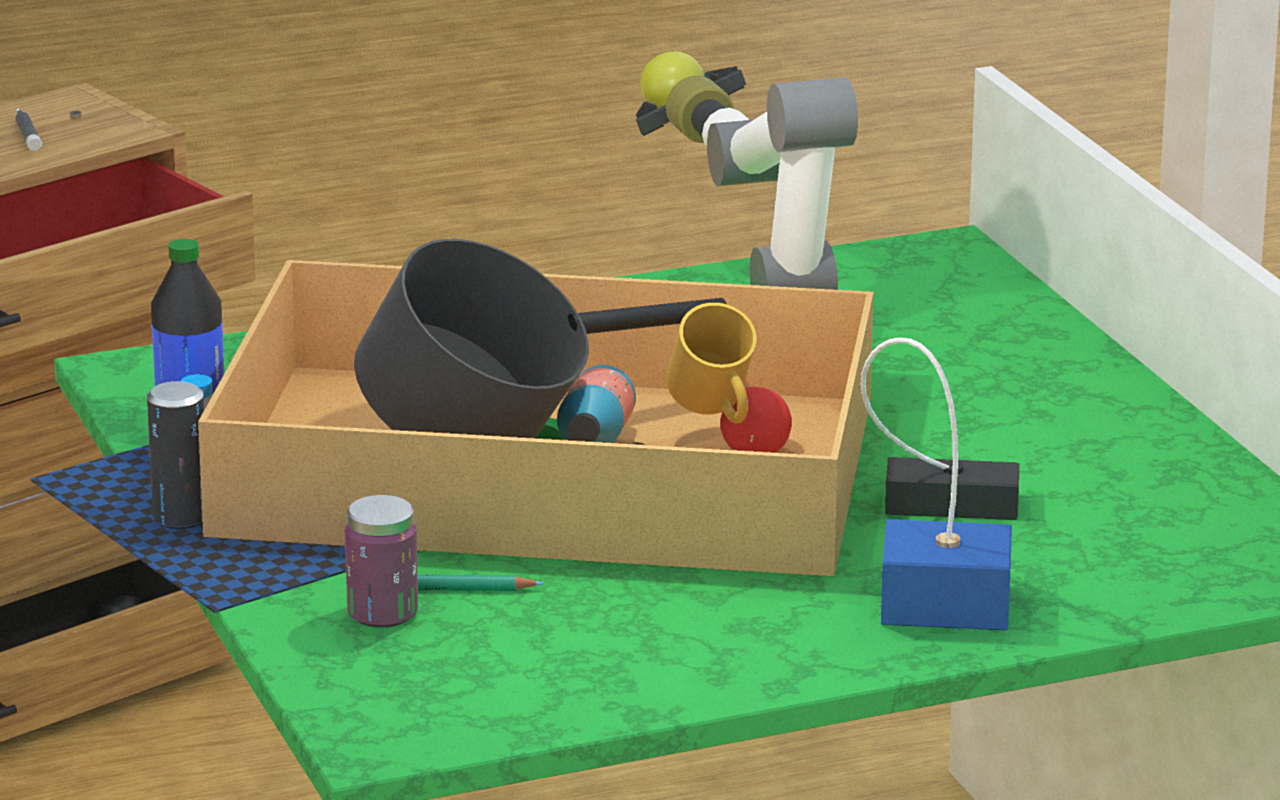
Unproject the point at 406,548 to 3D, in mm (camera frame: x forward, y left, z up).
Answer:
(3831, 211, -134)

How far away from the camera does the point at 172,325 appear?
4147 millimetres

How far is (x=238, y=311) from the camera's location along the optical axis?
6.318m

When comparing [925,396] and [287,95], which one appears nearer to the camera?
[925,396]

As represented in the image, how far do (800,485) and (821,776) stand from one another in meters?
1.188

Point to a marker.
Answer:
[474, 582]

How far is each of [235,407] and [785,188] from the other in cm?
60.8

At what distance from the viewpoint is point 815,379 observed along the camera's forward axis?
430.3cm

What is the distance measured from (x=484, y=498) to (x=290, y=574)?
0.636 feet

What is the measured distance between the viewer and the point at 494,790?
5.011 metres

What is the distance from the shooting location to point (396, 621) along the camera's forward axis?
3.853m

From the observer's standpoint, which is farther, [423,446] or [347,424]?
[347,424]

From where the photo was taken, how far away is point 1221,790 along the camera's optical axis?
4380 millimetres

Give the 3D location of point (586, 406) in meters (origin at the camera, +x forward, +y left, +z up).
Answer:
(4.090, 0.052, -0.006)

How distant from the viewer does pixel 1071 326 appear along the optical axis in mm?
4494

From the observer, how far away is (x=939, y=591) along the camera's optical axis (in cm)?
384.6

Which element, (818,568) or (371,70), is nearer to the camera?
(818,568)

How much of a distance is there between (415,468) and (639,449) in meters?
0.214

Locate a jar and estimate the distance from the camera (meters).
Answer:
(381, 561), 3.825 meters
